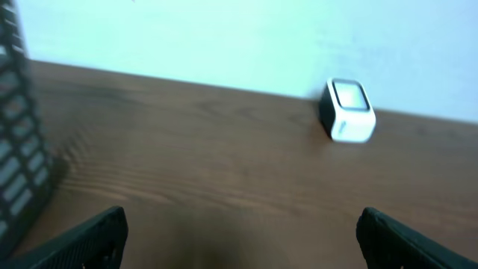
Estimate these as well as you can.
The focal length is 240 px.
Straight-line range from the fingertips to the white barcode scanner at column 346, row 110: 440 mm.
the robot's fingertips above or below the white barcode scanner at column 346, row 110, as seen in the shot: Below.
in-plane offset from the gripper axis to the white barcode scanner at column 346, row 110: 209 mm right, then 96 mm down.
